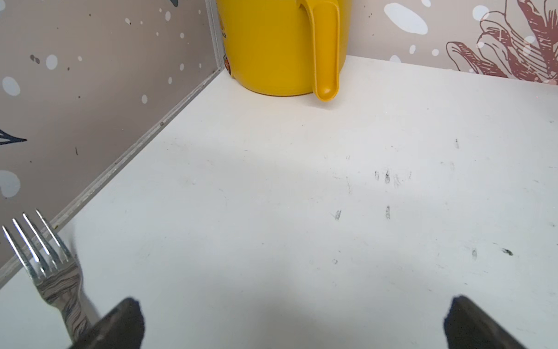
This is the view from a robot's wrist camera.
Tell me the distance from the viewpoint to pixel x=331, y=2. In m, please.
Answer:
0.260 m.
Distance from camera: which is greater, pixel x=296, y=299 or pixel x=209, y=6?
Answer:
Pixel x=209, y=6.
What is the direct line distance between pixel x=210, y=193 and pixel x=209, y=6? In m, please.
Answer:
0.315 m.
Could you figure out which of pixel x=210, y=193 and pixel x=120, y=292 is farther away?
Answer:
Pixel x=210, y=193.
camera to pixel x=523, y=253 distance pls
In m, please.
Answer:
0.222 m.
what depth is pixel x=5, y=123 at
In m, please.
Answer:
0.262 m.
